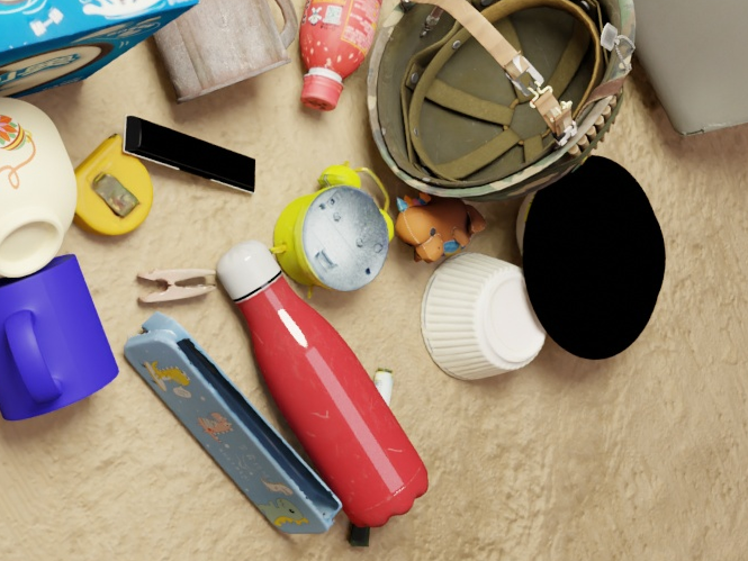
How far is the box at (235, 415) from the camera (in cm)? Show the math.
Edges: (140, 329), (325, 532)
Real span across the view: about 20.1 cm
Span in the image = sqrt((325 - 140)^2 + (532 - 329)^2) = 275 px
Focal length: about 1030 px
Distance from the camera = focal length * real span / span in the image = 1030 * 20.1 / 275 = 75.3 cm
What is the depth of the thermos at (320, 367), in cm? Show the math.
Edges: (230, 248), (400, 516)
Real span across the view: about 24.4 cm
Span in the image = sqrt((400 - 230)^2 + (516 - 248)^2) = 317 px
Distance from the camera = focal length * real span / span in the image = 1030 * 24.4 / 317 = 79.3 cm
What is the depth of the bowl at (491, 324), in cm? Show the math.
Edges: (473, 252), (473, 380)
Real span across the view: about 11.3 cm
Span in the image = 380 - 252 = 128 px
Distance from the camera = focal length * real span / span in the image = 1030 * 11.3 / 128 = 90.9 cm
